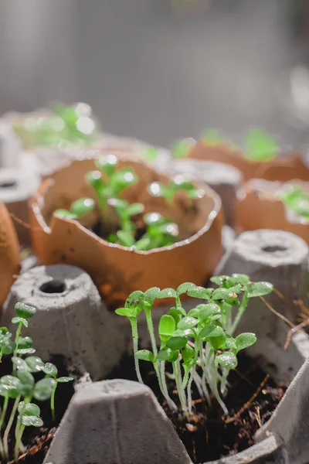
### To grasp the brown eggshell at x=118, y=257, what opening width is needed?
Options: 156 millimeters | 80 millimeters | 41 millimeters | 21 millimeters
41 millimeters

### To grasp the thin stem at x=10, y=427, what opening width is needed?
1 millimeter

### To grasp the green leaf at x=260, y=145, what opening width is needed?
9 millimeters

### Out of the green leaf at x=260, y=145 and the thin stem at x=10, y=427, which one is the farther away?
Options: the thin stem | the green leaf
the green leaf

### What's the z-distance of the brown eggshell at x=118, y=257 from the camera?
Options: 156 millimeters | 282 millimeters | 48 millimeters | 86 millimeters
156 millimeters

